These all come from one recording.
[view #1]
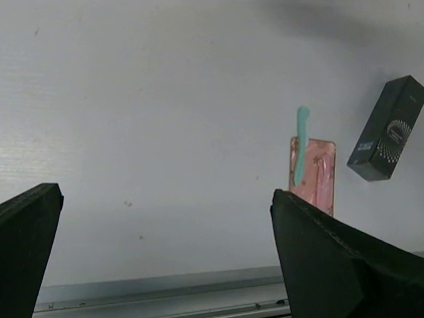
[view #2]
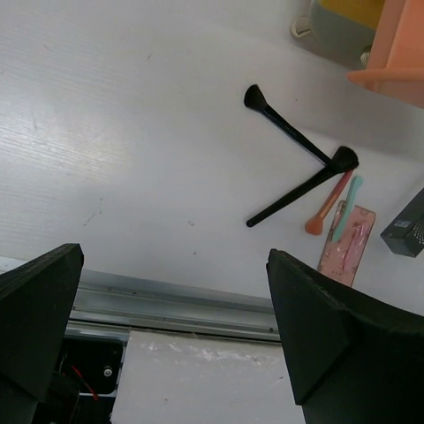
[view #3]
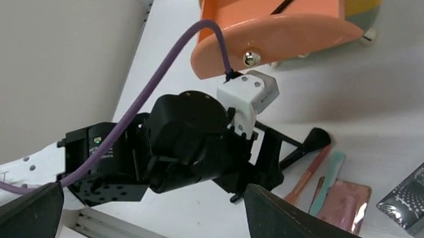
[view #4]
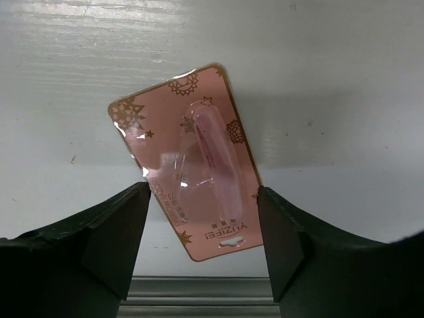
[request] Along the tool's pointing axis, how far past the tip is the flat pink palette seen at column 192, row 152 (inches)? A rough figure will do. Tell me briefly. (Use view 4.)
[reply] Roughly 1 inch.
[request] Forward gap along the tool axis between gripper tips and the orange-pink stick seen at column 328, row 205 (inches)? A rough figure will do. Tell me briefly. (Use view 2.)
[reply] Estimated 10 inches.
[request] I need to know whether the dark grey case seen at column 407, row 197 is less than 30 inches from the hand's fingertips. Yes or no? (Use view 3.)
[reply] yes
